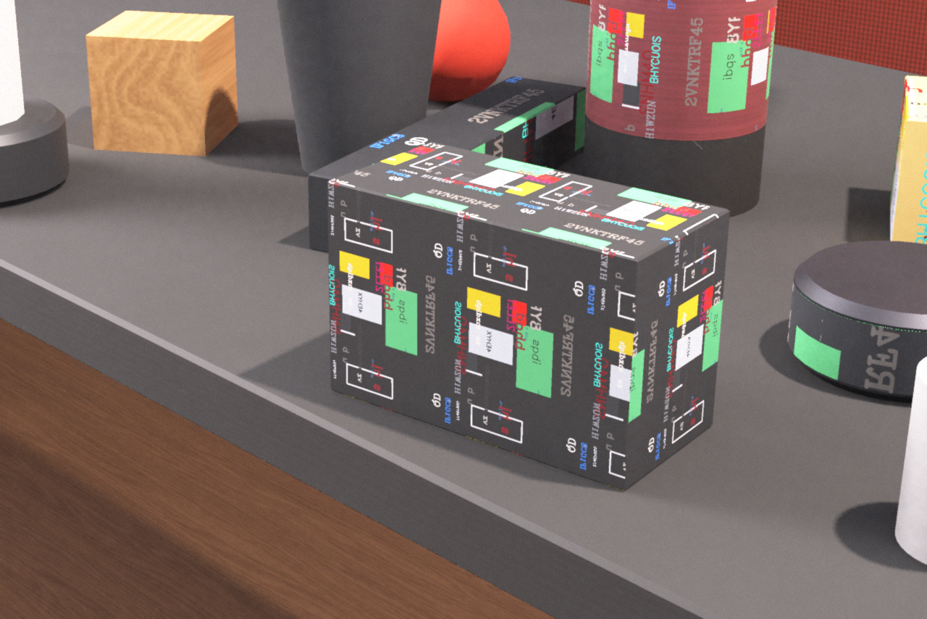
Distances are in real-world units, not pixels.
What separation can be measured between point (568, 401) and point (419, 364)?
0.201ft

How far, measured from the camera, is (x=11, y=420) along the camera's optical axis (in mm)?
2547

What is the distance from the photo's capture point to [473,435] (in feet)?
1.834

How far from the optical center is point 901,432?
1.871 feet

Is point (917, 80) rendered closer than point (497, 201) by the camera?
No

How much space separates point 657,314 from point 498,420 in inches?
2.76

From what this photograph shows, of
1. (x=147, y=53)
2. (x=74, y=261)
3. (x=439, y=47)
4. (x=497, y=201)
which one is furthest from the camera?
(x=439, y=47)

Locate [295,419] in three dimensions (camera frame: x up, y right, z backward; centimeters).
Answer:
(-3.9, -6.0, -58.2)

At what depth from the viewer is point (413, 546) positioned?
7.258 ft

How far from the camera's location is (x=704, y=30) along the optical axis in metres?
0.737

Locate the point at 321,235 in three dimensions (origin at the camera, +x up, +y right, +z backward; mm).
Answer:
(33, -63, -724)

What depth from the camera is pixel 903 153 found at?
28.26 inches

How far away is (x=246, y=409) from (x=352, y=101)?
24.0 centimetres

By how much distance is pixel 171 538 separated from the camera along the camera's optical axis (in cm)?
222.4

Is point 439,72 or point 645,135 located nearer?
point 645,135

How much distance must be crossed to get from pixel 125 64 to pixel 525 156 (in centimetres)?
21.5

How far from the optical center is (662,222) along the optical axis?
1.733ft
